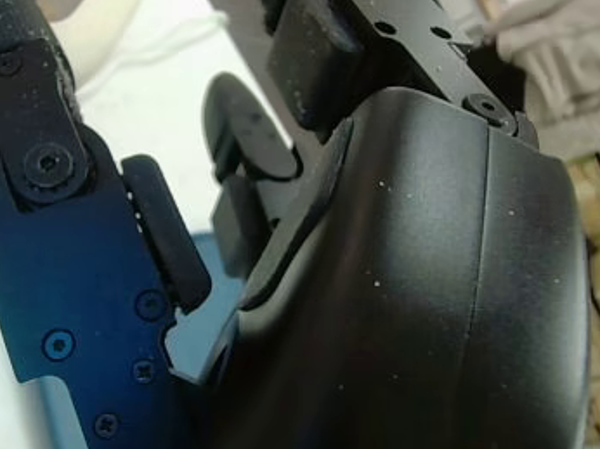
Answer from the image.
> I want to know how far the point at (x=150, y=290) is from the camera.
69 millimetres
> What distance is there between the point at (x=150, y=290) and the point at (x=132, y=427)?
17 millimetres
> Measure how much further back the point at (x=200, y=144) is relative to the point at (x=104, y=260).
417 millimetres
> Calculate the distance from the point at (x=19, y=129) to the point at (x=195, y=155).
413 millimetres
